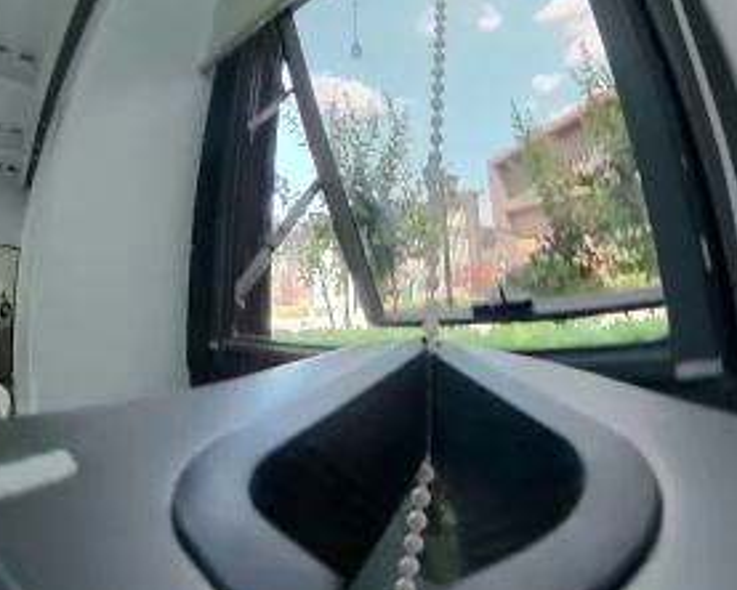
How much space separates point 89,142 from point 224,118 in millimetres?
245

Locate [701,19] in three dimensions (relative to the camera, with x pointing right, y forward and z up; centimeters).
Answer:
(21.8, 16.3, 16.5)

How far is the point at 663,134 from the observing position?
222 millimetres

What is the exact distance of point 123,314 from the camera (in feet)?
1.997

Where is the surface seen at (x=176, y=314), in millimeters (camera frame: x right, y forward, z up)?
(-312, 667, -44)

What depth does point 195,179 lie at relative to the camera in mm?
685

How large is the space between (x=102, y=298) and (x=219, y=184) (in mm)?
270

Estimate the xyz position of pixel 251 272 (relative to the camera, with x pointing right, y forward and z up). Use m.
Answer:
(-0.212, 0.744, 0.035)

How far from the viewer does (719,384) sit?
225mm

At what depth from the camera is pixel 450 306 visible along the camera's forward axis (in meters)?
0.760

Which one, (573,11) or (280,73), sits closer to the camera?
(573,11)

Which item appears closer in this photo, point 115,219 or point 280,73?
point 115,219

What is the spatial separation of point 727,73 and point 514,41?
0.432 m

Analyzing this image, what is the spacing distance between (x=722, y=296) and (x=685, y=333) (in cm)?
3.6

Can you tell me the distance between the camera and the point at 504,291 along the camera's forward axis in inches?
26.80

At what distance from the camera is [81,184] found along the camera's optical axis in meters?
0.554

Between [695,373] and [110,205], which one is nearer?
[695,373]

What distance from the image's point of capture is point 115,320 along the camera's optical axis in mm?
600

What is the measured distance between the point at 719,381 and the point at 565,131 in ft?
1.419

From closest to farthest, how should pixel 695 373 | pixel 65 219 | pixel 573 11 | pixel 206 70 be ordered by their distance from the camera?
pixel 695 373, pixel 573 11, pixel 65 219, pixel 206 70

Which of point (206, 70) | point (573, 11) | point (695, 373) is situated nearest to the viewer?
point (695, 373)

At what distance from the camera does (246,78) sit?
70.9 cm

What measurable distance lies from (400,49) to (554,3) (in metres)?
0.299
